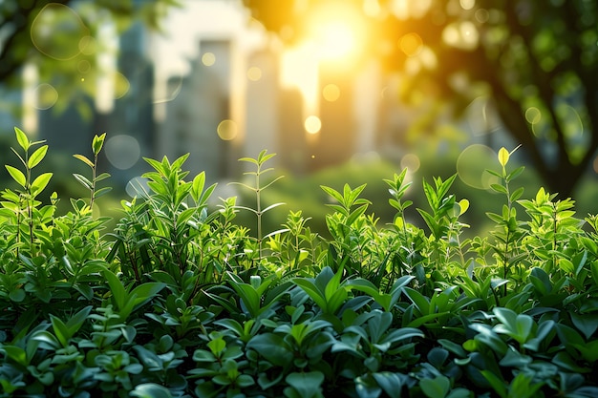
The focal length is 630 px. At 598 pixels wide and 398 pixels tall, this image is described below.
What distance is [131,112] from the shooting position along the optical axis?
35.0 metres

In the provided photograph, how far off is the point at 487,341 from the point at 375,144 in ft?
137

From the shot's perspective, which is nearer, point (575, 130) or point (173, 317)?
point (173, 317)

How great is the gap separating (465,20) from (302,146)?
2686 cm

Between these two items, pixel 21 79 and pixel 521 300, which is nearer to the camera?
pixel 521 300

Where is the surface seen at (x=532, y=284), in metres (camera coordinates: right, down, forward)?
(0.49, 0.18, 1.32)

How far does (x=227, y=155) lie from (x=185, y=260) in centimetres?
3590

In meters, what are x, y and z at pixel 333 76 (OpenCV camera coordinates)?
(1.78, -6.23, 31.86)

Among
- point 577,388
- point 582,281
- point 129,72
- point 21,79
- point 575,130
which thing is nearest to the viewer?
point 577,388

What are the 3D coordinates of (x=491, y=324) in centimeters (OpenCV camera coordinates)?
(38, 25, 124)

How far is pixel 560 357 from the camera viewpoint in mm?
1164

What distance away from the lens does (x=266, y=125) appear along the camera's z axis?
133 feet

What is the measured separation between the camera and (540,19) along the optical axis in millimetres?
11289

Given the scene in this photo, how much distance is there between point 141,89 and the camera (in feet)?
104

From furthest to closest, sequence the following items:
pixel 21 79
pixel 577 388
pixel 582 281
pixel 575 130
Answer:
pixel 575 130
pixel 21 79
pixel 582 281
pixel 577 388

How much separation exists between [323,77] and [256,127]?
451 inches

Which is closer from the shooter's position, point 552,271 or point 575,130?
point 552,271

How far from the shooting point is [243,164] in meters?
28.9

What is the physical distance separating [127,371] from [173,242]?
0.32 m

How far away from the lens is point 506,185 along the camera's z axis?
1438 millimetres

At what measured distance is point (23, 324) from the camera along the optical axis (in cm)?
128

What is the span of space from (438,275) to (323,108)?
3568 cm

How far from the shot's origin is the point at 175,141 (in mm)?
37188
